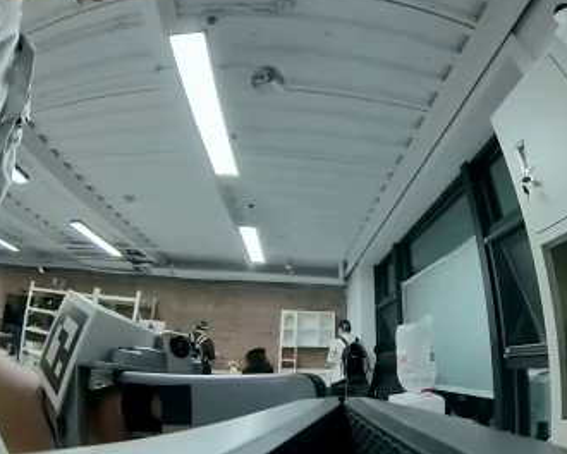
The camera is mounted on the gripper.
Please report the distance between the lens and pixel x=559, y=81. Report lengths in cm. 35.6 centimeters
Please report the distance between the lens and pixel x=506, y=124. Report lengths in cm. 56.8 centimeters
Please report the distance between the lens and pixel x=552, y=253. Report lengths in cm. 39.8 centimeters
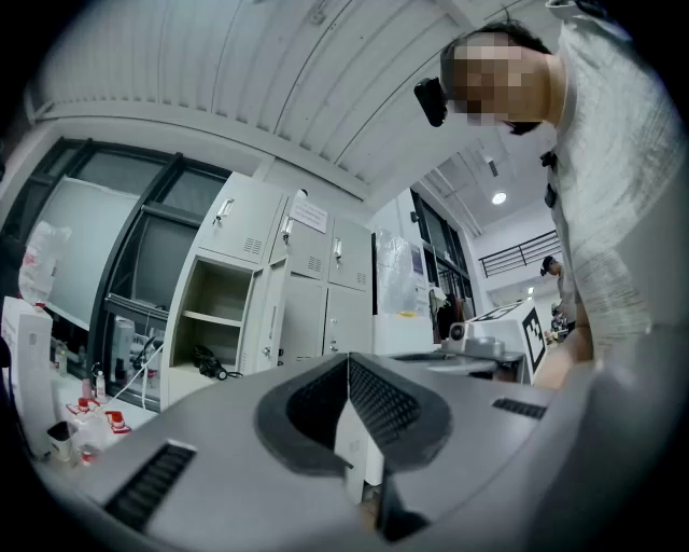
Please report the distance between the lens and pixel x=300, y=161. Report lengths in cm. 125.2 centimeters
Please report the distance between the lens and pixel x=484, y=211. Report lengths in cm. 253.1 centimeters
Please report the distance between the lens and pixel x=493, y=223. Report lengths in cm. 272.5 centimeters
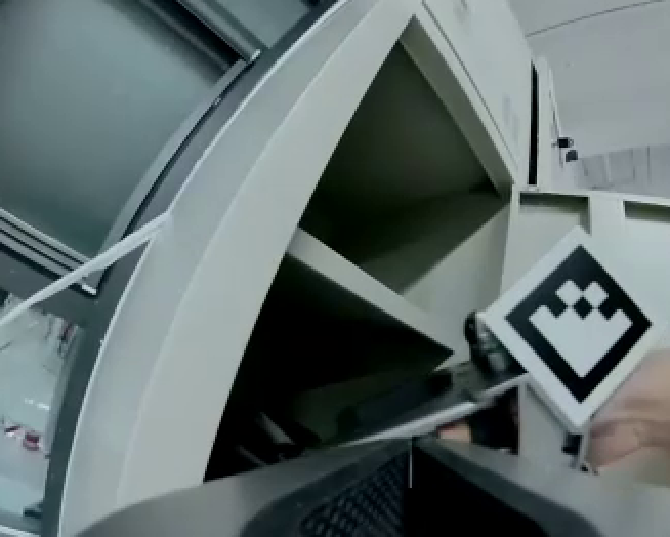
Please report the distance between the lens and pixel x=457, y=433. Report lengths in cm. 13.3 centimeters
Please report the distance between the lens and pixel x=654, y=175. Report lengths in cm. 183.8 centimeters
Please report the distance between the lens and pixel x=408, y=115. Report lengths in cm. 30.7 centimeters
